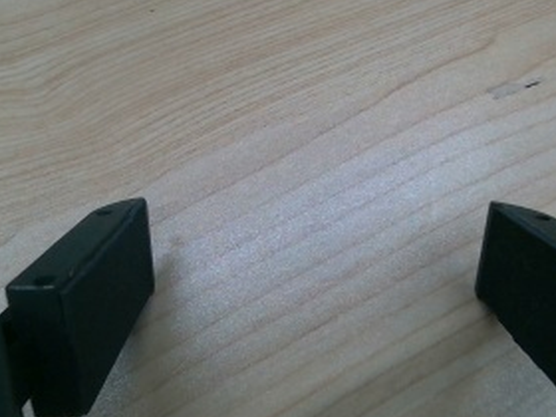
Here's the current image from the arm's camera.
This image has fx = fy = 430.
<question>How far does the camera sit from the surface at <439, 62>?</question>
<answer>Maybe 5.6 inches.</answer>
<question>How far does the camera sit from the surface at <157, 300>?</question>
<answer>Maybe 4.3 inches.</answer>
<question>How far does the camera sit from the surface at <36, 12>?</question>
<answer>Maybe 5.9 inches.</answer>
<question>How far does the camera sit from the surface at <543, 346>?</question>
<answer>Maybe 3.0 inches.</answer>
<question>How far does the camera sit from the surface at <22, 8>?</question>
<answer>Maybe 5.9 inches.</answer>
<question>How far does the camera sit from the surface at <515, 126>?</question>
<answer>Maybe 5.2 inches.</answer>
